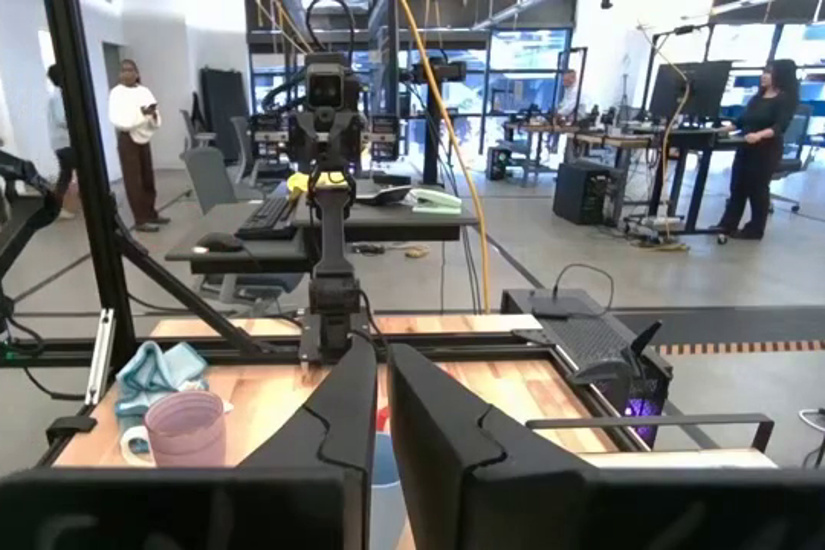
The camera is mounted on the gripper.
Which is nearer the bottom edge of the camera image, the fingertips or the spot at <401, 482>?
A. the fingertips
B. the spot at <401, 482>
B
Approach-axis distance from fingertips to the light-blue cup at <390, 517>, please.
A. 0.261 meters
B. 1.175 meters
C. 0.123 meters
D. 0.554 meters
A
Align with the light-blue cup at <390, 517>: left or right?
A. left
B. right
B
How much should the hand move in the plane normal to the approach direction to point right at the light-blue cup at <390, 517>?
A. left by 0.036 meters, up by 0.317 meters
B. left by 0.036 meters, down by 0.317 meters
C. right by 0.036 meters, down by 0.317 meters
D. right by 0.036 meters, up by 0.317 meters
C
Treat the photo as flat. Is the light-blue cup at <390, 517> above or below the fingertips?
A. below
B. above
A
